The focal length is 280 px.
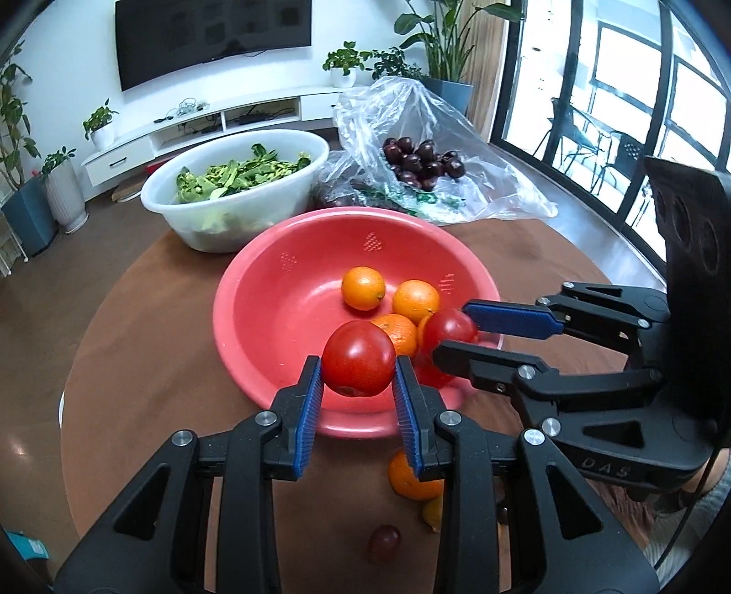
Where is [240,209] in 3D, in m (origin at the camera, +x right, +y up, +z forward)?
(-0.108, 0.077, 0.238)

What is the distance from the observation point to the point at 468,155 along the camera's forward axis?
36.2cm

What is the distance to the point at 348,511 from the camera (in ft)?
0.45

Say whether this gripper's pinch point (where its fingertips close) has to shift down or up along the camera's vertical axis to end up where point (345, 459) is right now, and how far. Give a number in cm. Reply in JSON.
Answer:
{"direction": "down", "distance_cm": 7.4}

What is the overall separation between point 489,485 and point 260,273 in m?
0.20

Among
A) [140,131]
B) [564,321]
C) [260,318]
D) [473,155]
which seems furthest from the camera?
[140,131]

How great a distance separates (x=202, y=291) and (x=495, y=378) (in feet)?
0.86

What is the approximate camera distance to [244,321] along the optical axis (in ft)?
0.59

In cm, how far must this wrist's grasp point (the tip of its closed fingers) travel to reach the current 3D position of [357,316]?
10.9

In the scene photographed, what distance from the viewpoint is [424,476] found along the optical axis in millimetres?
66

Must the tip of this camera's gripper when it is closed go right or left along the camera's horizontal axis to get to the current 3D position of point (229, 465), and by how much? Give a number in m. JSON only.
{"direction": "left", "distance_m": 0.033}

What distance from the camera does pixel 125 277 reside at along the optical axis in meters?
0.26

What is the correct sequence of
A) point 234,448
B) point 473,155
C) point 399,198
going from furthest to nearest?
point 473,155
point 399,198
point 234,448

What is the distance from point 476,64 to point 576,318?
8.628 ft

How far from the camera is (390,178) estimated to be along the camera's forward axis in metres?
0.28

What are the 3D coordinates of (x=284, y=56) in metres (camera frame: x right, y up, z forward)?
(-0.509, 1.663, 1.416)

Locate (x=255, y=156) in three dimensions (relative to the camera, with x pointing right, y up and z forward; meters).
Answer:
(-0.154, 0.209, 0.374)

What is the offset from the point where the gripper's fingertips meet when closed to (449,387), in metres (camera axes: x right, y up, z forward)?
(0.051, -0.017, 0.012)

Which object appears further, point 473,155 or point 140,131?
point 140,131

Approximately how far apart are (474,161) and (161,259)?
44.0 centimetres

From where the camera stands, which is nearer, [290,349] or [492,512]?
[492,512]

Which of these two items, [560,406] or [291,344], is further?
[291,344]

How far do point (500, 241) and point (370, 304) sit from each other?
217mm

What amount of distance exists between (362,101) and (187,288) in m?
0.30

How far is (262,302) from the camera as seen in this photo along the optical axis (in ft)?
0.69

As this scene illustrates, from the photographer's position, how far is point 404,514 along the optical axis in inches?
5.33

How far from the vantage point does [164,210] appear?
211 mm
